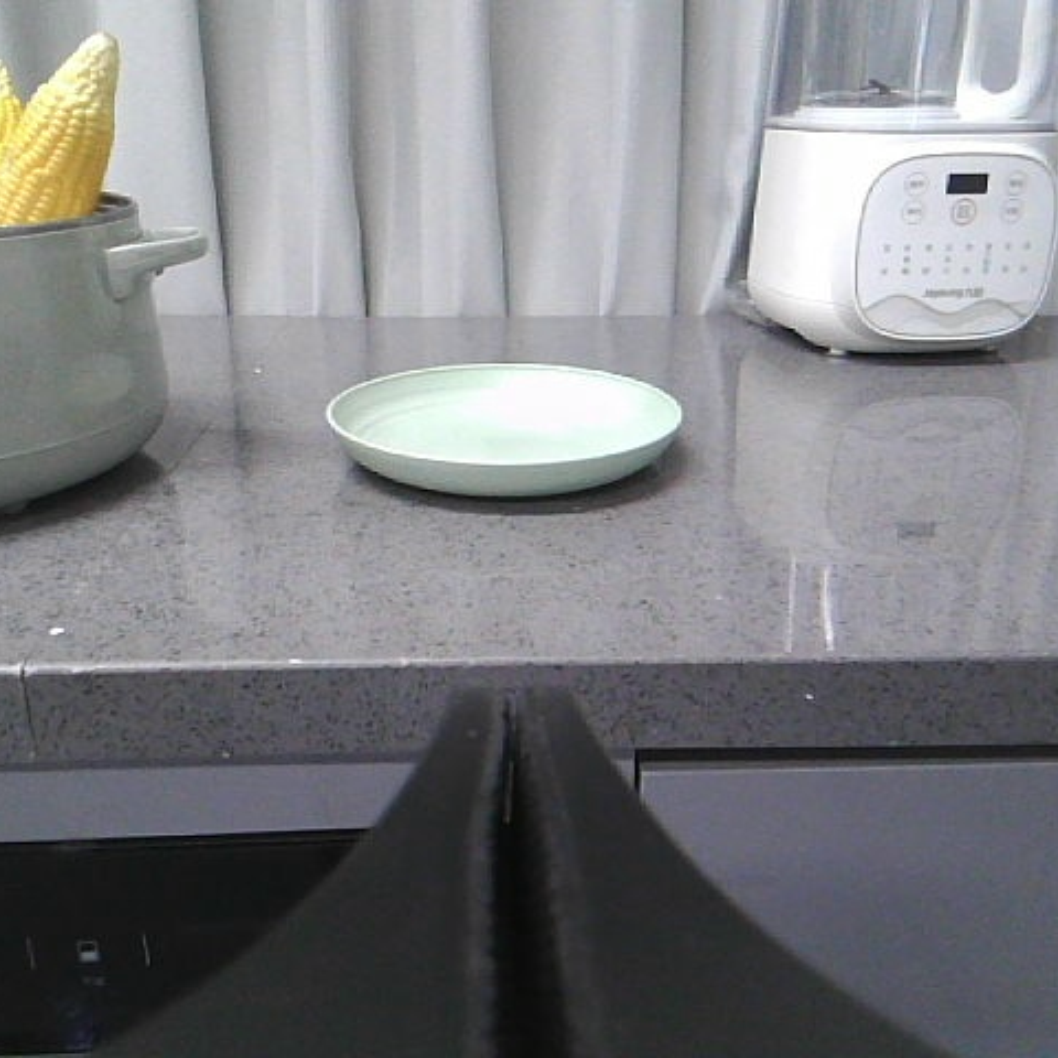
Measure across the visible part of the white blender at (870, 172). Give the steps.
True size ≈ 21.3 cm
Edge pixels: (761, 168), (1053, 180)
Size in the image = √((1053 − 761)² + (180 − 168)²) = 292 px
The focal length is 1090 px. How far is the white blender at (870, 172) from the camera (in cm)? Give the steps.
Distance from the camera = focal length × true size ÷ size in the image = 1090 × 21.3 ÷ 292 = 79.5 cm
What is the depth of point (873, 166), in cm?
77.0
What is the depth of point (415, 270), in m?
1.00
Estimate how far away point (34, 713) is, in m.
0.41
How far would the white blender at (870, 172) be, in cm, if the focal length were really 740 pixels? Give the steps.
Distance from the camera = focal length × true size ÷ size in the image = 740 × 21.3 ÷ 292 = 54.0 cm
